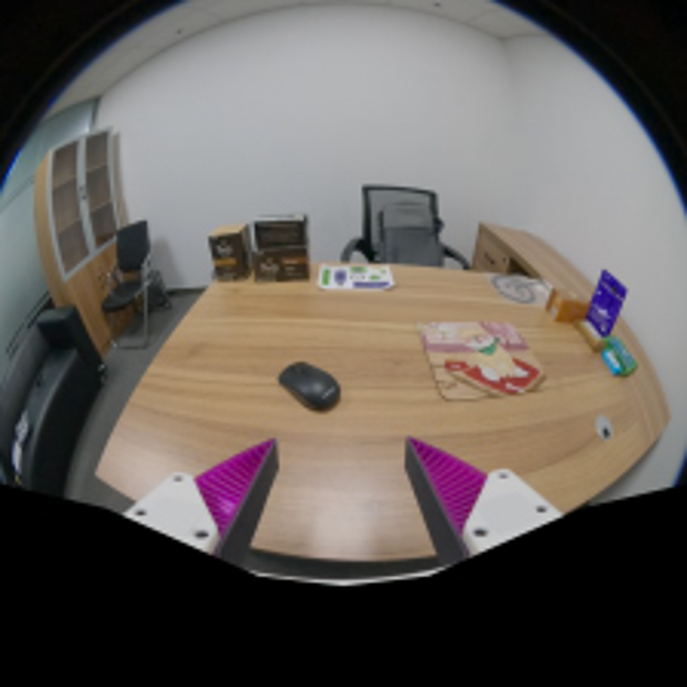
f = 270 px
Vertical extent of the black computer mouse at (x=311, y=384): 1.2 inches
